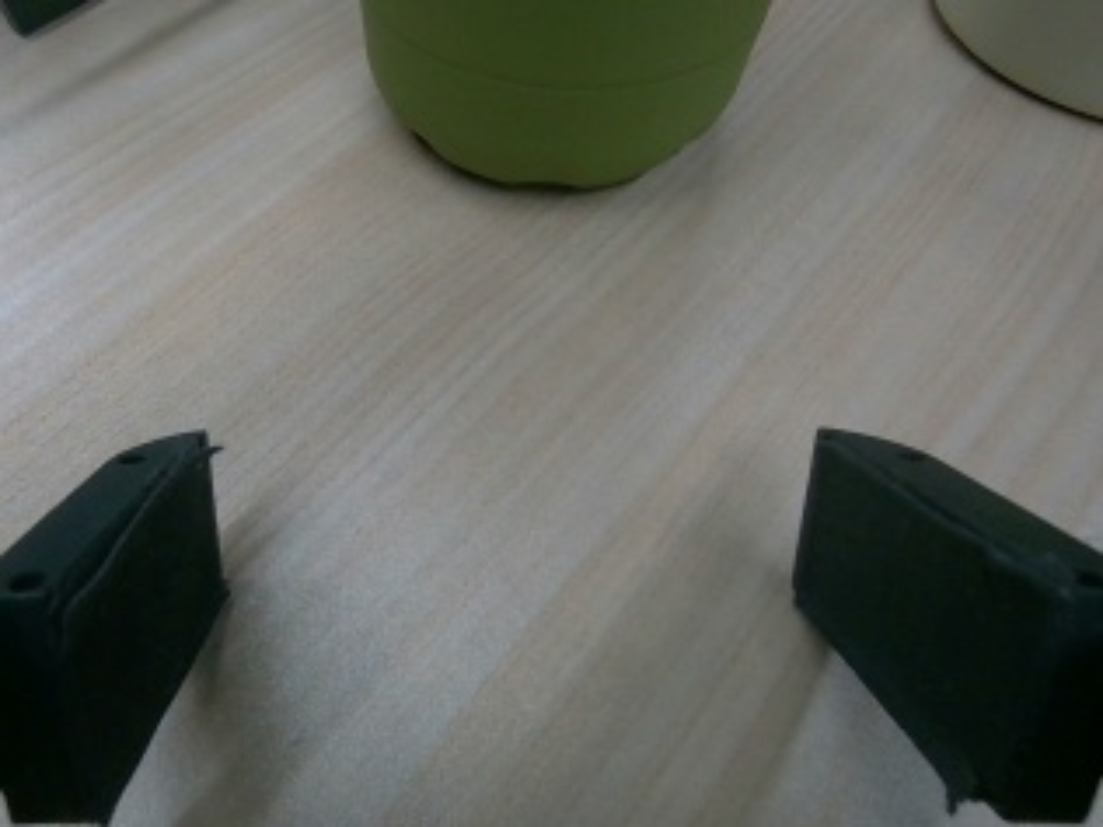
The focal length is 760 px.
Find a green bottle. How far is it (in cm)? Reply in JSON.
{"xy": [556, 92], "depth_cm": 11.7}
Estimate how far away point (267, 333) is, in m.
0.125
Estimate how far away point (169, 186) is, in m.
0.141
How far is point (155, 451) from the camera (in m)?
0.082
